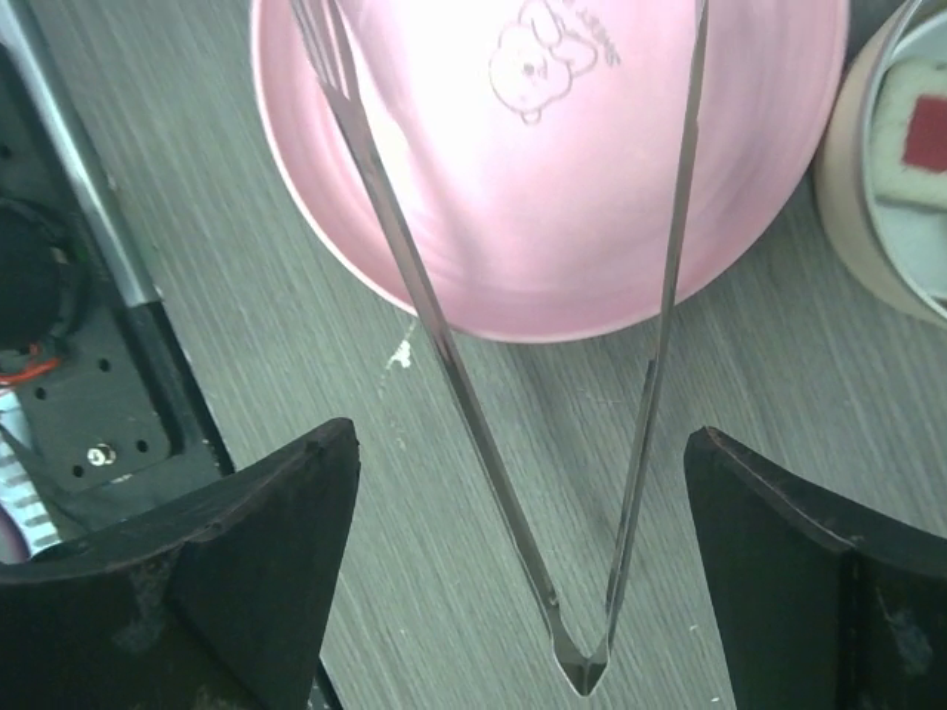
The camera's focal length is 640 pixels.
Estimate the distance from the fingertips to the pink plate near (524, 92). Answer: 14.5 cm.
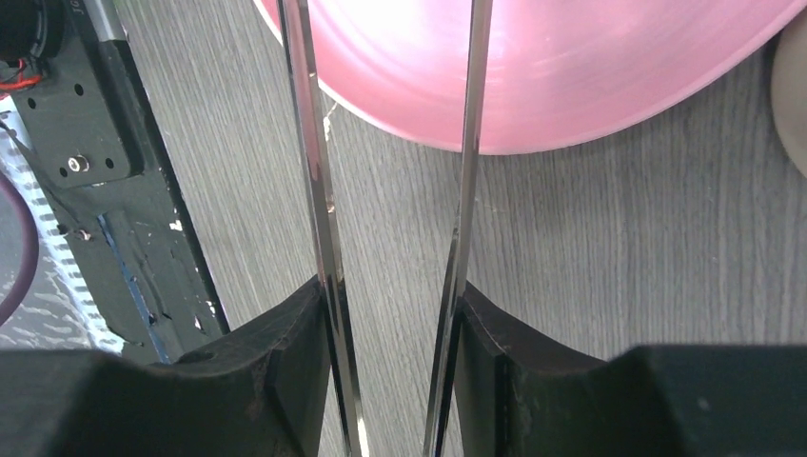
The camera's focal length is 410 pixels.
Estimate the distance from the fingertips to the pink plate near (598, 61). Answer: 10.6 cm.
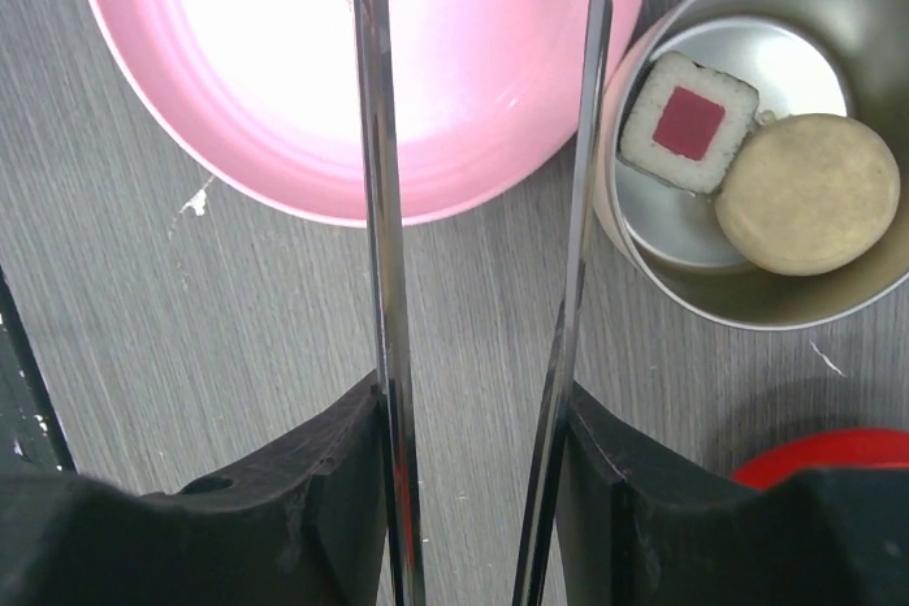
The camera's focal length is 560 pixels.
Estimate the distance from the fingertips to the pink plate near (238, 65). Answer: 16.9 cm.
